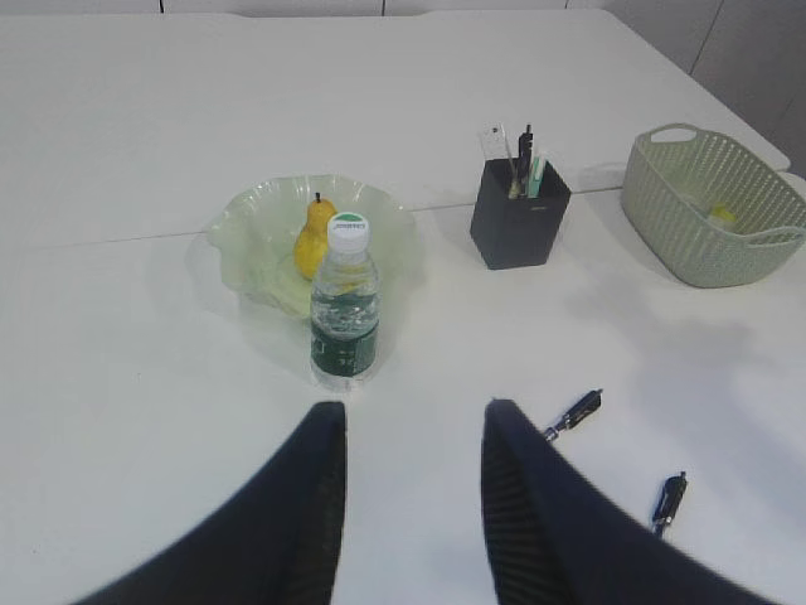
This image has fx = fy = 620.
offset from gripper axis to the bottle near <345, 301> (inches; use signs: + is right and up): (-2.0, -4.7)
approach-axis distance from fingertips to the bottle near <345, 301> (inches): 14.0
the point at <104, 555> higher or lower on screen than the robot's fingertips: lower
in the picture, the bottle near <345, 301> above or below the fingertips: above
